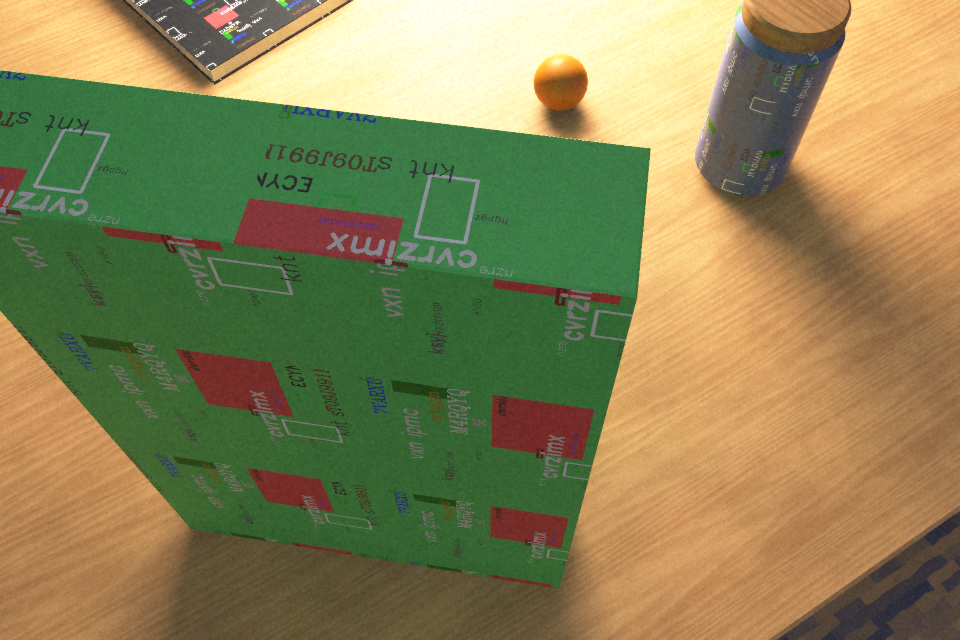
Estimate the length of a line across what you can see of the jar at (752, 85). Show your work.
Physical size ≈ 6.3 cm
Edges: (717, 75), (816, 104)
Size in pixels = √((816 - 717)² + (104 - 75)²) = 103 px
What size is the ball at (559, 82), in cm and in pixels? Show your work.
Physical size ≈ 3.9 cm
Edges: (541, 101), (580, 62)
Size in pixels = √((580 - 541)² + (101 - 62)²) = 55 px
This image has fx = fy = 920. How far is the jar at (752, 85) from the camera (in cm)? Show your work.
Depth = focal length · physical size / size in pixels = 920 · 6.3 / 103 = 56.3 cm
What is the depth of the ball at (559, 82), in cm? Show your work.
Depth = focal length · physical size / size in pixels = 920 · 3.9 / 55 = 65.2 cm
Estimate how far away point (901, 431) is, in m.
0.553
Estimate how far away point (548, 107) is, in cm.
67.4
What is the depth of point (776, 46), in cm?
52.8
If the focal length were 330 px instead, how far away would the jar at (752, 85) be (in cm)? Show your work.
Depth = focal length · physical size / size in pixels = 330 · 6.3 / 103 = 20.2 cm
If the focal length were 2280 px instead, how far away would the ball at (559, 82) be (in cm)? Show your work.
Depth = focal length · physical size / size in pixels = 2280 · 3.9 / 55 = 161.7 cm
